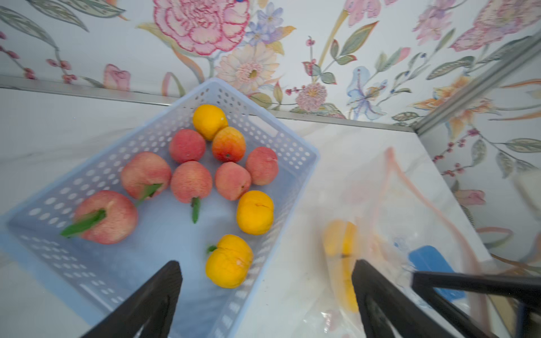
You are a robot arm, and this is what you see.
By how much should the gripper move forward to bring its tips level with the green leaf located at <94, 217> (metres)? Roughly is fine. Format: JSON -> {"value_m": 0.11}
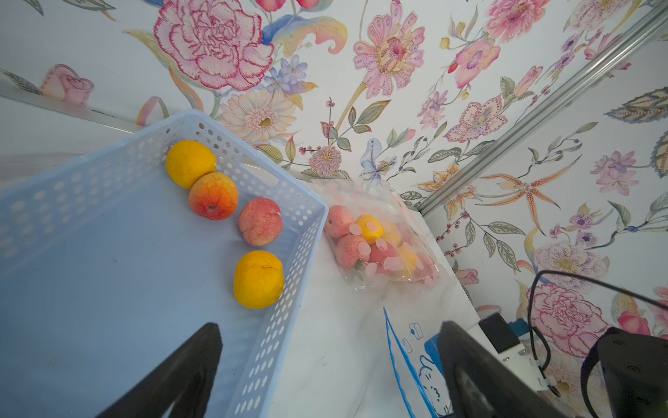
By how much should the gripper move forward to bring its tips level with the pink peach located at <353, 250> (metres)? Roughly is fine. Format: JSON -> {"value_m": 0.27}
